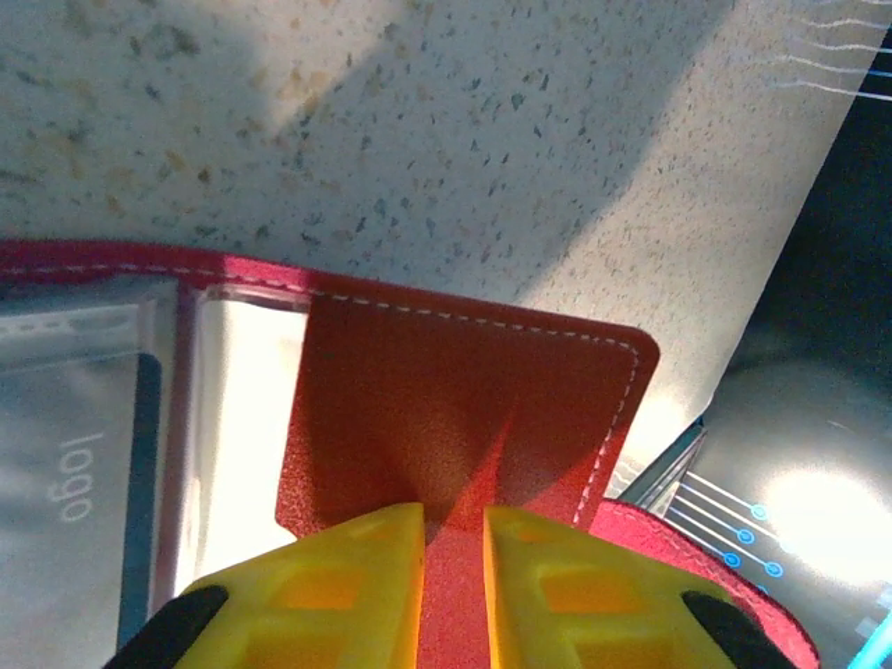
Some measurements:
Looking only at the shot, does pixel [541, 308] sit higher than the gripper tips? yes
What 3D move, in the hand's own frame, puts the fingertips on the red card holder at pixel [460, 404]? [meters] right 0.001 meters; up 0.025 meters; forward 0.003 meters
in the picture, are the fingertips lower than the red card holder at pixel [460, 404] yes
